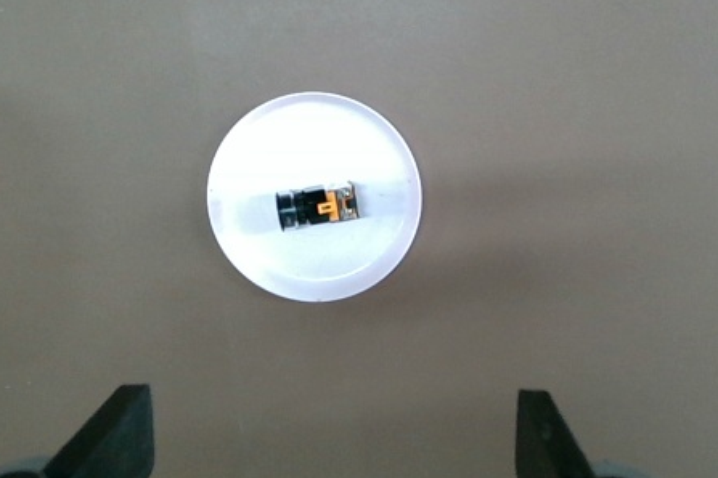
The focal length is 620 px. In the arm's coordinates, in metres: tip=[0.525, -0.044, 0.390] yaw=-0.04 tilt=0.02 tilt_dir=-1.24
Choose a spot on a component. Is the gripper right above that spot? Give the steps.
Component: pixel (315, 204)
Going straight down, the gripper lands at: (362, 188)
Error right in the picture ~ -0.040 m
Error up in the picture ~ -0.009 m
Picture right, in the arm's axes = (cos(yaw), sin(yaw)) = (cos(-0.04), sin(-0.04)) = (0.999, -0.040)
Picture up, in the arm's axes = (-sin(yaw), cos(yaw)) = (0.040, 0.999)
Move = error right * picture right + error up * picture up = -0.040 * (0.999, -0.040) + (-0.009) * (0.040, 0.999) = (-0.040, -0.007) m
Target = tip + move = (0.525, -0.044) + (-0.040, -0.007) = (0.485, -0.051) m
Length of the move = sqrt((-0.040)**2 + (-0.007)**2) = 0.041 m
Lined up (within 0.02 m)? 0.041 >= 0.02, so no
